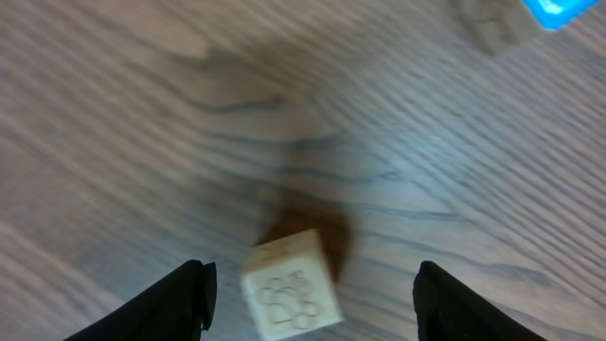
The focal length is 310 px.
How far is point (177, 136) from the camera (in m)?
0.138
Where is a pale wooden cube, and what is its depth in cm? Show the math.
Pixel: (287, 282)
Endpoints: (247, 299), (329, 274)
Size in the image = sqrt((329 - 247)^2 + (299 - 274)^2) = 86 px
Physical size: about 3.1 cm
Distance = focal length * physical size / size in the image = 310 * 3.1 / 86 = 11.2 cm
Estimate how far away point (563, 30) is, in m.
0.132
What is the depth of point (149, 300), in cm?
6.8
